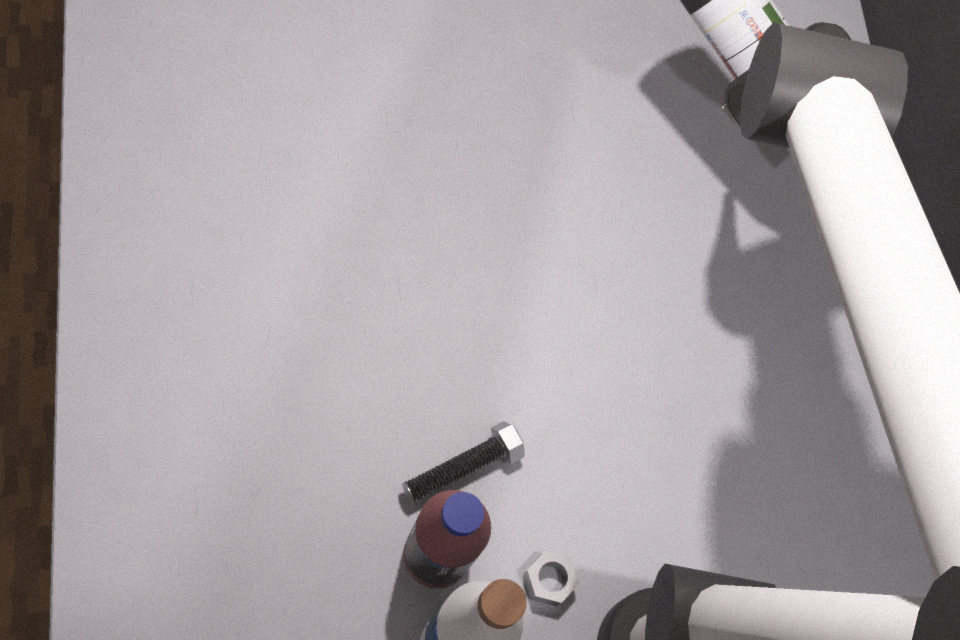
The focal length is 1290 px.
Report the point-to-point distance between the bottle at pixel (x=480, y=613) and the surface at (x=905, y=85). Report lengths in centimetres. Around 42.4 cm, point to point.
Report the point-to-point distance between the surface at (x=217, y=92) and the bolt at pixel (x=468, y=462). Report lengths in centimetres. Around 42.2 cm, point to point.
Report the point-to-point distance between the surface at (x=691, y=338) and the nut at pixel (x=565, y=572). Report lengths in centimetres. Around 25.5 cm, point to point.
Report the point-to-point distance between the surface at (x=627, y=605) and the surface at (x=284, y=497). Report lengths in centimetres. Around 29.6 cm, point to point.
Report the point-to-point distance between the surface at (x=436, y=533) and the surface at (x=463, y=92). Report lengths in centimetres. Around 47.6 cm, point to point.
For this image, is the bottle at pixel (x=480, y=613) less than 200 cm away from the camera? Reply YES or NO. YES.
